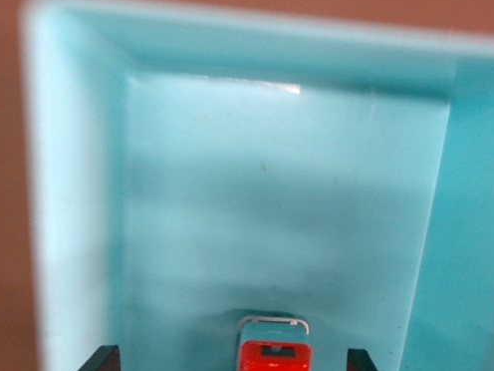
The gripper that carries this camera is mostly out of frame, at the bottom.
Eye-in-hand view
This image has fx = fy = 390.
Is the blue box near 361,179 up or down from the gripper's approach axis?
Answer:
In the tool frame, pointing straight at the blue box near 361,179 requires the gripper to move up.
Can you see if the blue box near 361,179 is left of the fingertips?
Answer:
No.
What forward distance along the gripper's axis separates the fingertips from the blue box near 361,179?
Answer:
Moving straight along its axis, the tool tip reaches the level of the blue box near 361,179 after 4.7 inches.
